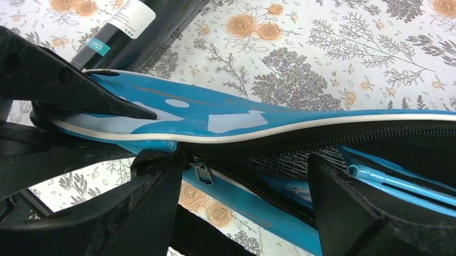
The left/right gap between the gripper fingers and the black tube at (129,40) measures 5.4 in to the left.
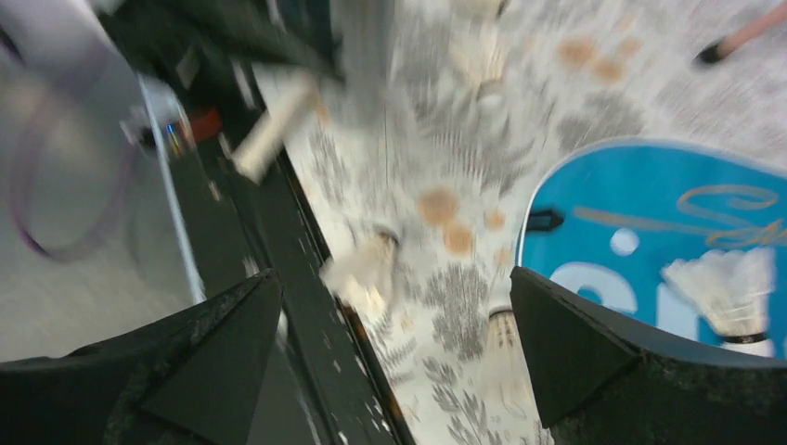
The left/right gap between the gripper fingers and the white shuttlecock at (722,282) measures 9.1 in to the right.
